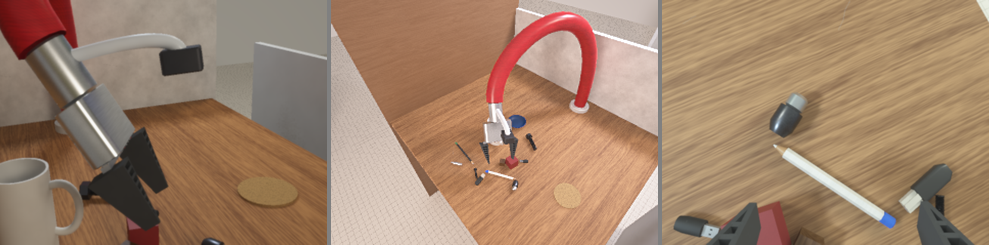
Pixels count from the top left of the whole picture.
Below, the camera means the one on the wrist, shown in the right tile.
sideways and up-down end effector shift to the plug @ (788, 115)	left by 39 mm, then up by 17 mm
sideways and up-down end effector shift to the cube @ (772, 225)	left by 45 mm, then down by 41 mm
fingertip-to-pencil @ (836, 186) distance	79 mm
